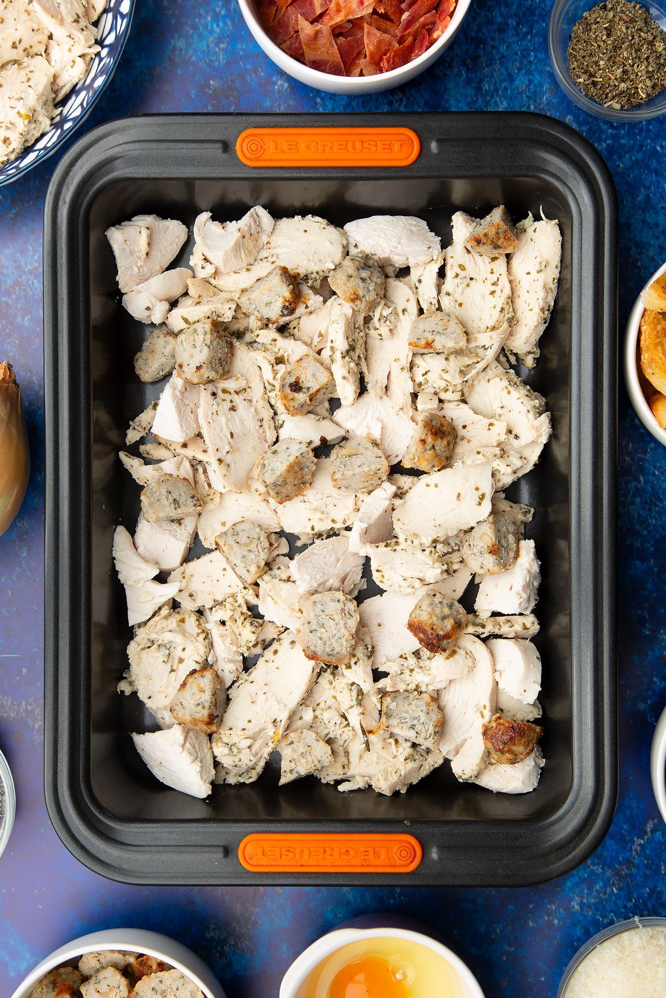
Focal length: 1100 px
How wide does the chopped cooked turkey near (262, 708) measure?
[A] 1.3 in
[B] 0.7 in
A

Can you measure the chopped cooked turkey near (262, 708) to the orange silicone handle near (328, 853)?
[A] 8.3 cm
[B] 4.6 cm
A

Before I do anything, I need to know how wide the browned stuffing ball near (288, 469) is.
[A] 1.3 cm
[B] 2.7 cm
B

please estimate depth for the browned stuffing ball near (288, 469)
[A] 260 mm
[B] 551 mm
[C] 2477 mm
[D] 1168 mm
B

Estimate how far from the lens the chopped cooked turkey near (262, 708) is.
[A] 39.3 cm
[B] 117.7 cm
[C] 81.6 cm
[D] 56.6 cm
D

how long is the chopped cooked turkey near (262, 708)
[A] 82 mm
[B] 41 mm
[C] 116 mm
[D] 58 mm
A

